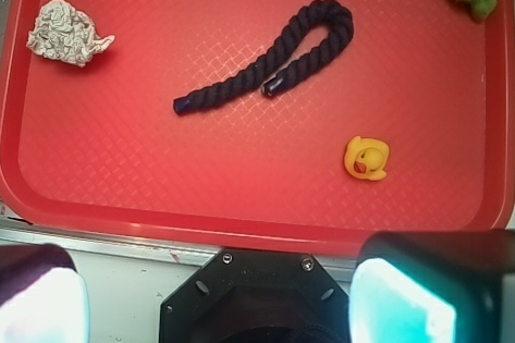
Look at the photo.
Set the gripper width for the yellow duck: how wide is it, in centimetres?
3 centimeters

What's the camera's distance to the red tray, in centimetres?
28 centimeters

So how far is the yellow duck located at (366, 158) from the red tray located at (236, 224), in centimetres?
11 centimeters

